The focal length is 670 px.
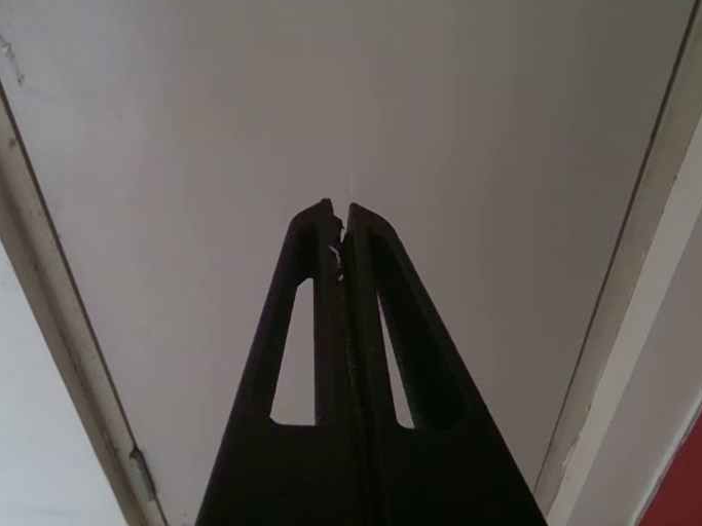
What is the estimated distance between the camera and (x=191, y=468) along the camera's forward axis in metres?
0.838

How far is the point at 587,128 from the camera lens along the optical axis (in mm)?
561

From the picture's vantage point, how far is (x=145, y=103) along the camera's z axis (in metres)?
0.499

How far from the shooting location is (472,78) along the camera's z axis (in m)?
0.519

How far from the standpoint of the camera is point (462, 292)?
26.46 inches

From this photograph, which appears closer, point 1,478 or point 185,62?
point 185,62

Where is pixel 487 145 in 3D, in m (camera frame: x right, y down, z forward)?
(0.112, -0.098, 0.561)

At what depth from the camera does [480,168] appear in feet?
1.891

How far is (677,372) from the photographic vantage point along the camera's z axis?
729mm

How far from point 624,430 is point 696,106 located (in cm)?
39.8

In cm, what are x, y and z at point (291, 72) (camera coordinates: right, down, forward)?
(-4.3, -14.4, 49.7)

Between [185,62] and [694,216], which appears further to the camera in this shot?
[694,216]

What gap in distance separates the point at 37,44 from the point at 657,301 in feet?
1.913

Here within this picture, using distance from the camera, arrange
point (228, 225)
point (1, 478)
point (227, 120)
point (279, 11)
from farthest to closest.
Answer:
point (1, 478) → point (228, 225) → point (227, 120) → point (279, 11)

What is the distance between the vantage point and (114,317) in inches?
25.47

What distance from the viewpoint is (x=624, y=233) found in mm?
645

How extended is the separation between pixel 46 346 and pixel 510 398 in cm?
51.4

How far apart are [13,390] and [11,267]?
0.180m

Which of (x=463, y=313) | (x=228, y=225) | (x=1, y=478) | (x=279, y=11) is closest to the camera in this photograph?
(x=279, y=11)

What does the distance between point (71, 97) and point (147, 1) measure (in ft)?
0.321

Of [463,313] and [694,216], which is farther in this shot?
[463,313]

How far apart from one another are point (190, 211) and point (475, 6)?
0.278 metres

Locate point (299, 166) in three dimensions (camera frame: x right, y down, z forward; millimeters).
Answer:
(-41, -81, 554)
